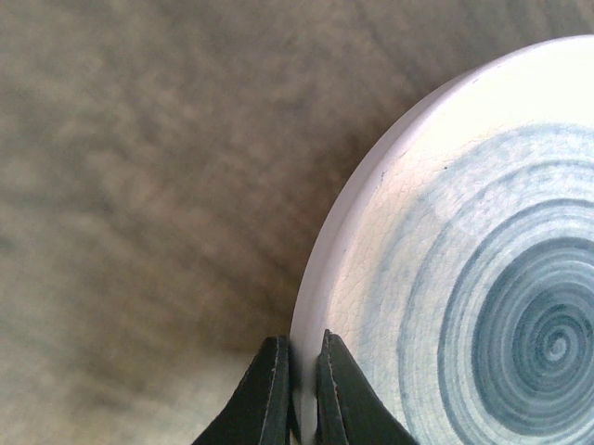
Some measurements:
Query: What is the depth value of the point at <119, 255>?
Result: Around 3.4in.
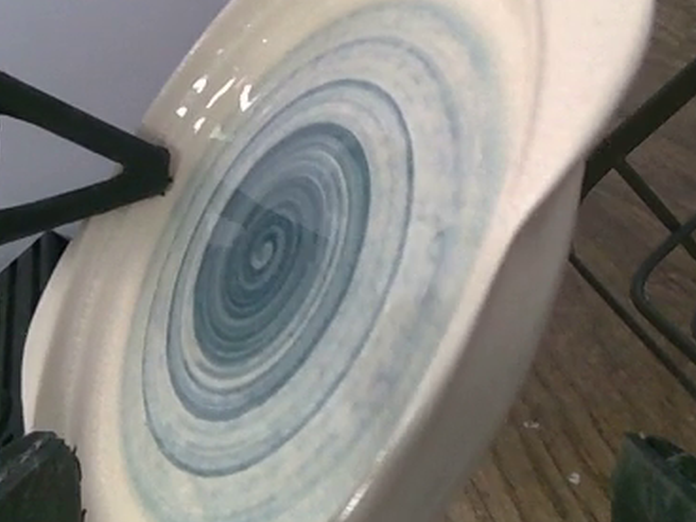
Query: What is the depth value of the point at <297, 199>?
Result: Around 7.2in.
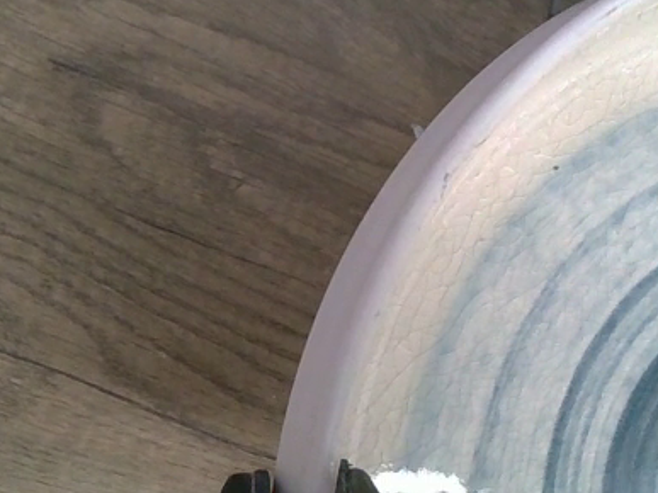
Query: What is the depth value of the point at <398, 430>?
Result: Around 3.8in.
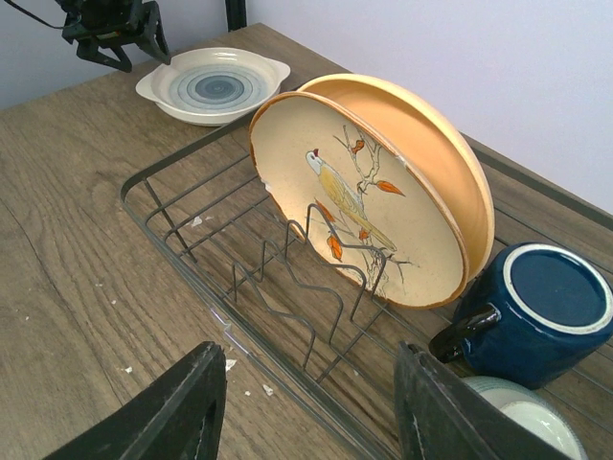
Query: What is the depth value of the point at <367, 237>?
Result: Around 12.5in.
